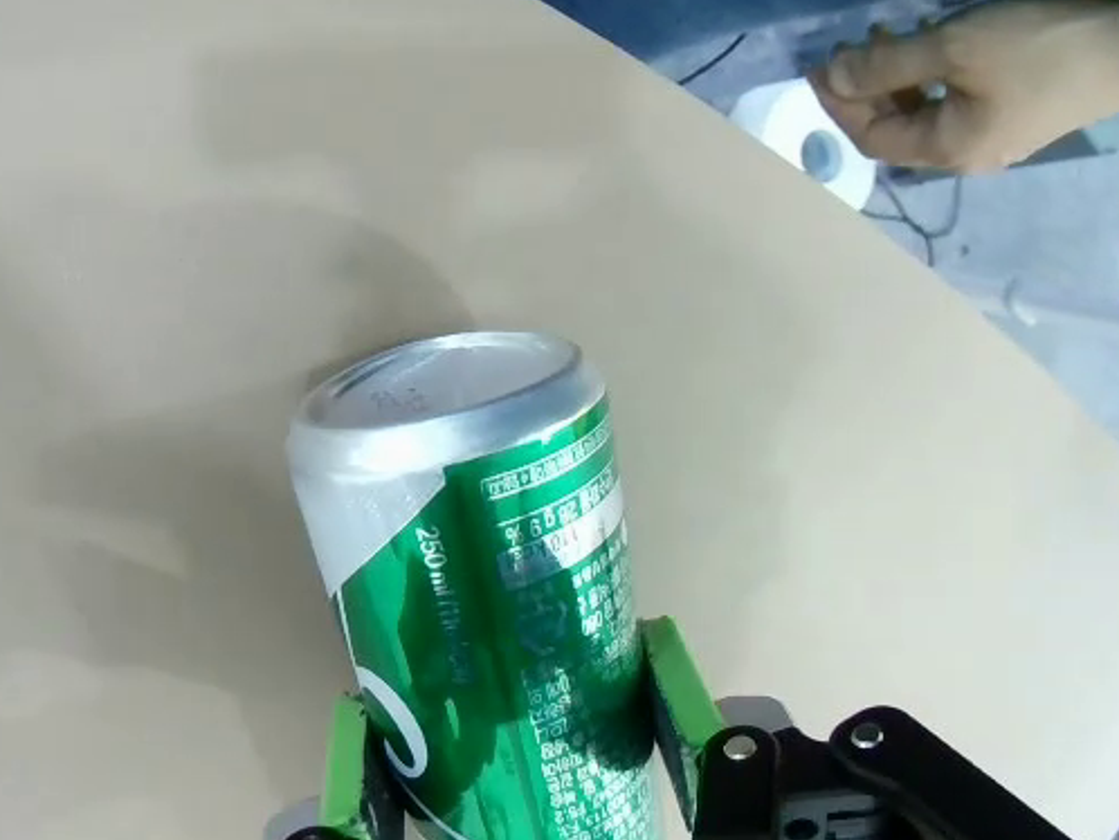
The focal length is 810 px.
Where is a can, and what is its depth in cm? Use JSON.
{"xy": [452, 461], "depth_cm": 10.6}
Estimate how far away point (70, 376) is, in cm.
12.8
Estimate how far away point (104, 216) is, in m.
0.12
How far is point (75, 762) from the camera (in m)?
0.15
